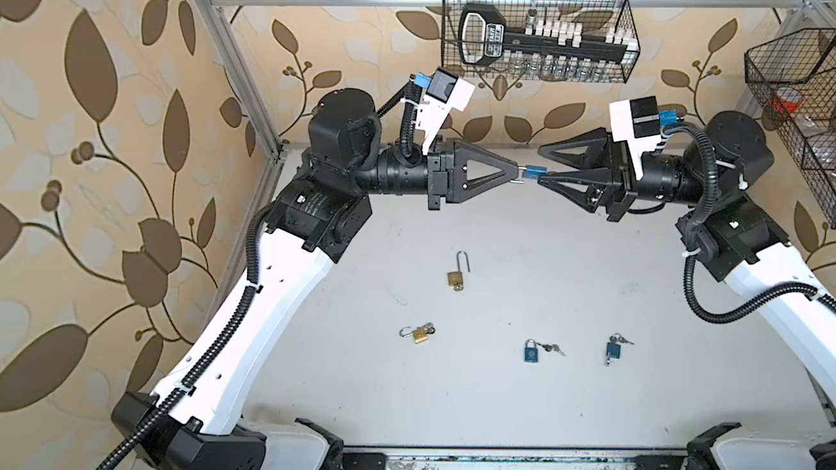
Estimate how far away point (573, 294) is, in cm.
96.7
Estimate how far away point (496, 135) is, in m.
1.248
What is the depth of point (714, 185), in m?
0.387
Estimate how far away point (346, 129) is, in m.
0.456
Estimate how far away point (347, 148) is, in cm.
47.0
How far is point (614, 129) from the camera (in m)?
0.470
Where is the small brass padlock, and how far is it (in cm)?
(420, 333), 90.4 cm
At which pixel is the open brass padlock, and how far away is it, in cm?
(455, 279), 98.4 cm
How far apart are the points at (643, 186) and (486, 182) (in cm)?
17.7
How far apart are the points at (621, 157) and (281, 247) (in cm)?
36.8
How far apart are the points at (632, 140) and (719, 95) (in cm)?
78.8
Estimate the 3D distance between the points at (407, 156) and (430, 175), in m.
0.034
